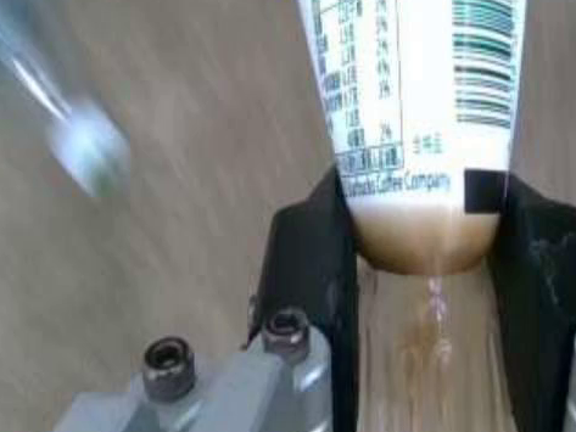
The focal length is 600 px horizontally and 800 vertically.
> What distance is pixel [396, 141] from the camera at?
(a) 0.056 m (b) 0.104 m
(b)
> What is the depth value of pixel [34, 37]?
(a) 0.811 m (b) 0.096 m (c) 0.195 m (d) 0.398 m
(d)
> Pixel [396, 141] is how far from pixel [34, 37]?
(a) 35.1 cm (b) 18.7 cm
(a)
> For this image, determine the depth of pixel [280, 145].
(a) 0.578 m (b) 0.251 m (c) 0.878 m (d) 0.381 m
(d)
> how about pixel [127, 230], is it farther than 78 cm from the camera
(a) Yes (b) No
(b)
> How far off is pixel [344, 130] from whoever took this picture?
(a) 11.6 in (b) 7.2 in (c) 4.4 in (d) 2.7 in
(c)
